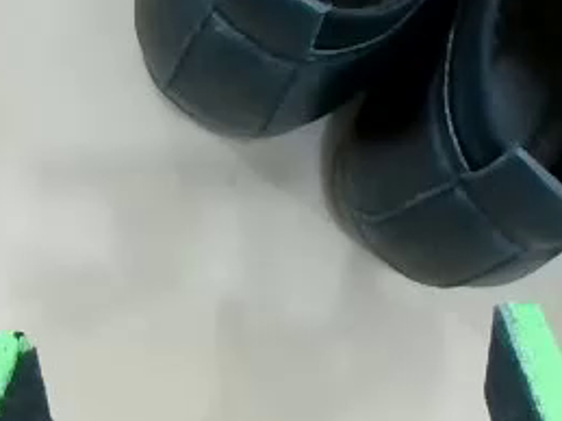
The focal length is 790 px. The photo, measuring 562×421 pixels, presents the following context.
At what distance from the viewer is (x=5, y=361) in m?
0.122

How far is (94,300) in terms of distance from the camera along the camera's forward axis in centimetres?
24.1

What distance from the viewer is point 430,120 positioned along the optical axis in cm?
18.0

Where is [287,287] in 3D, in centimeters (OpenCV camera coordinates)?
(0.2, 2.5, 25.2)

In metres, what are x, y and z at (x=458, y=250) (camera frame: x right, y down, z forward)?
(0.043, 0.010, 0.189)

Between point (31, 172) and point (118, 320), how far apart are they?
0.176 feet

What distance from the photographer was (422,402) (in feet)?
0.848

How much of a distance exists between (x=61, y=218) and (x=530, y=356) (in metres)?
0.164

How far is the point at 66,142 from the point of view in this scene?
0.241 metres

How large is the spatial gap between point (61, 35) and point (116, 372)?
108mm

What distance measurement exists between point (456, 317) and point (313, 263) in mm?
53

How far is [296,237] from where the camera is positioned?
25.2cm

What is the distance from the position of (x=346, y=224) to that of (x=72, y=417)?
108 millimetres

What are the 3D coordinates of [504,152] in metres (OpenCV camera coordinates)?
(0.048, -0.012, 0.164)

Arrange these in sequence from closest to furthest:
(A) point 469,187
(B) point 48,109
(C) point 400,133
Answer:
(A) point 469,187
(C) point 400,133
(B) point 48,109

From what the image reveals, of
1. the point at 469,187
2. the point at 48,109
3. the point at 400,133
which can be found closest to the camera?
the point at 469,187

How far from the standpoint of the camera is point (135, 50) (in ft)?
0.803

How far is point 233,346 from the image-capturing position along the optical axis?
248 mm

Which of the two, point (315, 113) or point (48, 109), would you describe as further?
point (48, 109)

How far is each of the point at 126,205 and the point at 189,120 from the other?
0.033 metres

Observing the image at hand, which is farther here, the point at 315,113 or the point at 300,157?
the point at 300,157

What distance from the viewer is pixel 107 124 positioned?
243 mm
